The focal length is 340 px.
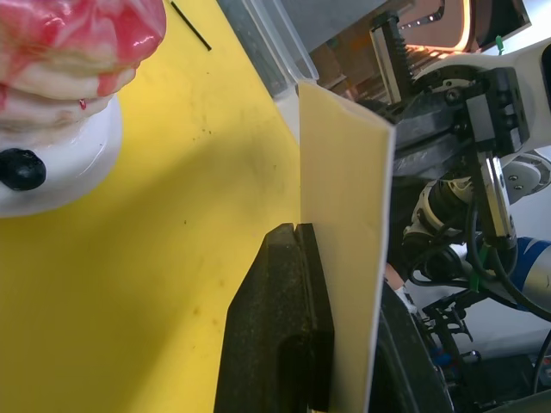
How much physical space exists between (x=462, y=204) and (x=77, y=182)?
28.5 cm

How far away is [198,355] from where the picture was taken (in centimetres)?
14.9

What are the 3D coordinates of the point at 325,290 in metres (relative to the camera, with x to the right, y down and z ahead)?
(0.009, 0.015, 0.064)

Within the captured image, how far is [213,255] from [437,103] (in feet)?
0.438

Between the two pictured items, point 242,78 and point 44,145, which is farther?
point 242,78

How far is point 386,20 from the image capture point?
15.7cm

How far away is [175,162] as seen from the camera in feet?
0.653

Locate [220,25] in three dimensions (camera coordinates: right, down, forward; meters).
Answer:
(-0.063, -0.213, 0.394)

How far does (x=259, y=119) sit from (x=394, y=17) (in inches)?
8.53

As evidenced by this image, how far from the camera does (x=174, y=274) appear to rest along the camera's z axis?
0.158 meters

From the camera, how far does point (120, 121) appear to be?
0.144 meters

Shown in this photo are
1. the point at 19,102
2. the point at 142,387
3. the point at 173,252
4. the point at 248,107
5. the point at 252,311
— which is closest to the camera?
the point at 252,311

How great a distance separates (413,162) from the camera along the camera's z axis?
127 millimetres

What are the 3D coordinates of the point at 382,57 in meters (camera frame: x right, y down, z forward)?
(0.052, -0.073, 0.164)

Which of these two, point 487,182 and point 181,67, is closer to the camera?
point 487,182

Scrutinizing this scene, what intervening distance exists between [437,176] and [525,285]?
228 mm

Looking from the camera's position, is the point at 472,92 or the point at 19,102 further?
the point at 472,92

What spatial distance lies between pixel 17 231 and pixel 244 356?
0.100 m

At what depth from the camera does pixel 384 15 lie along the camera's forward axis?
15.8 cm

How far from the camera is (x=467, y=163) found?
14.8 cm

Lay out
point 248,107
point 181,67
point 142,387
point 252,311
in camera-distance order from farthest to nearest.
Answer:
point 248,107, point 181,67, point 142,387, point 252,311

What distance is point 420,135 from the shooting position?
4.95 inches

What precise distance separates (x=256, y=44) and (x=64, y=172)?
1.297 feet
